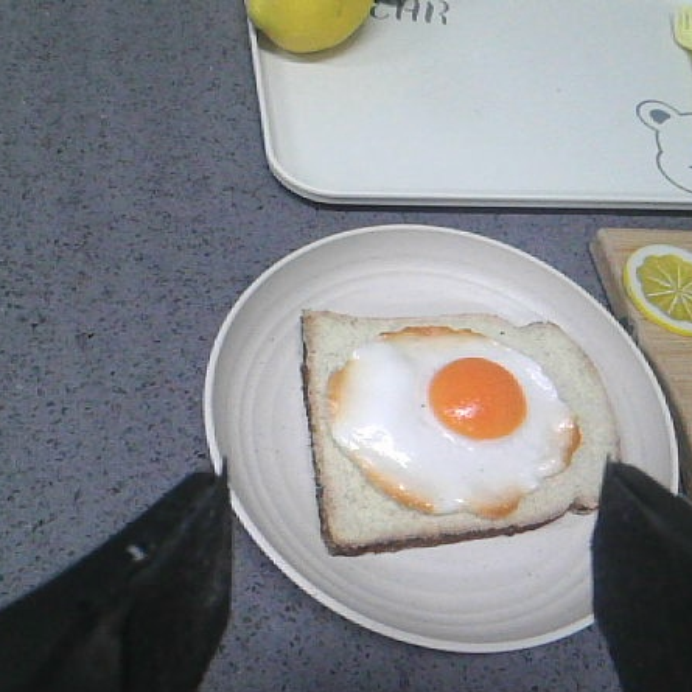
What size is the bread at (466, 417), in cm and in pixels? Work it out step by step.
True span ≈ 13.3 cm
Edge pixels: (312, 435), (607, 401)
Span in the image = √((607 - 312)² + (435 - 401)²) = 297 px
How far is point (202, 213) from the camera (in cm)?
38.2
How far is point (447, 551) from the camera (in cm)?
30.3
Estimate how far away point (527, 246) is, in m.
0.422
